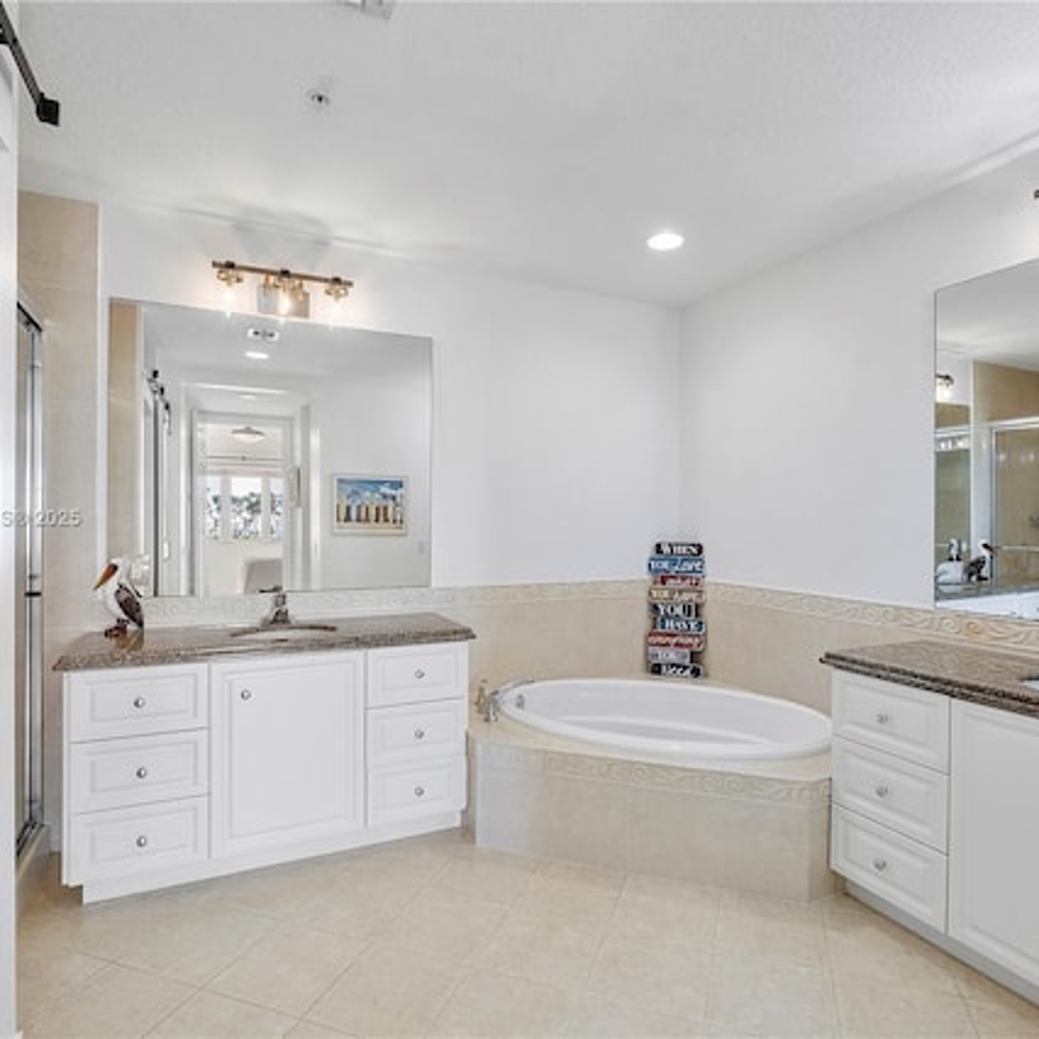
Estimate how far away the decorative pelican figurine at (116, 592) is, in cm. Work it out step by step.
Edge pixels: (109, 560), (129, 635)
Actual size ≈ 29.6 cm
Apparent size = √((129 − 109)² + (635 − 560)²) = 78 px
Focal length ≈ 710 px
Distance = focal length × actual size / apparent size = 710 × 29.6 / 78 = 269.4 cm
